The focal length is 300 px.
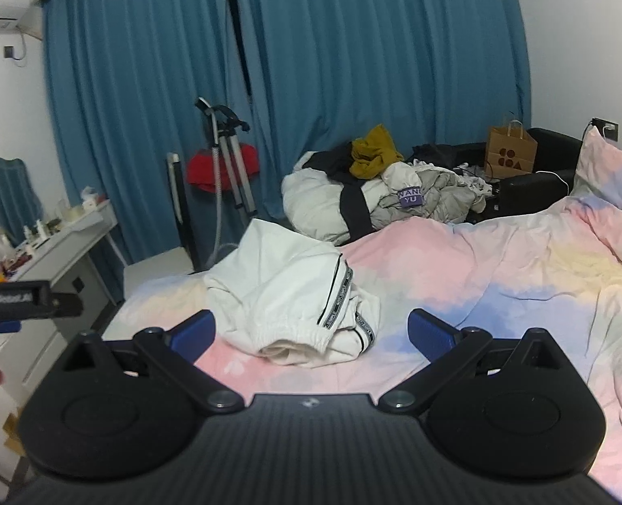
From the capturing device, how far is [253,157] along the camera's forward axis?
1.566m

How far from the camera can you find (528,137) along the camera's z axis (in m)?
1.203

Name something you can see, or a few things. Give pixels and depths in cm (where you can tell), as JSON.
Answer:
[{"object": "brown paper bag", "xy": [510, 150], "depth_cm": 127.8}, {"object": "pillow", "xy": [607, 168]}]

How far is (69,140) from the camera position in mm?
1457

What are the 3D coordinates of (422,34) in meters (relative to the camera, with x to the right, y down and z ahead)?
(0.624, -1.217, 1.272)

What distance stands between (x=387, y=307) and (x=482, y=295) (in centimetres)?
20.4

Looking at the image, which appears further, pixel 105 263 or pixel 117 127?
pixel 105 263

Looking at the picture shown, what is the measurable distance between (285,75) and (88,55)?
1350mm

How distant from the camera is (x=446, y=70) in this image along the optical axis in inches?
52.94

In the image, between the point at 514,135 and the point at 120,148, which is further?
the point at 120,148

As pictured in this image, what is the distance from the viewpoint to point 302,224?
120.3 cm

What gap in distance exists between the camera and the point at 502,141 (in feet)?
4.228

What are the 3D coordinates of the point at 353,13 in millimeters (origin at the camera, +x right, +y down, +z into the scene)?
(224, -1265, 1219)

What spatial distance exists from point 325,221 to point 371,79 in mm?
883

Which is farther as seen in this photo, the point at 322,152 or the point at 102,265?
the point at 102,265

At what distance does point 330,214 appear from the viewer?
1.176m

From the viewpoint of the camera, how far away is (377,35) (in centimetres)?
127.2

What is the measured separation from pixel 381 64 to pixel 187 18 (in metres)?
1.139
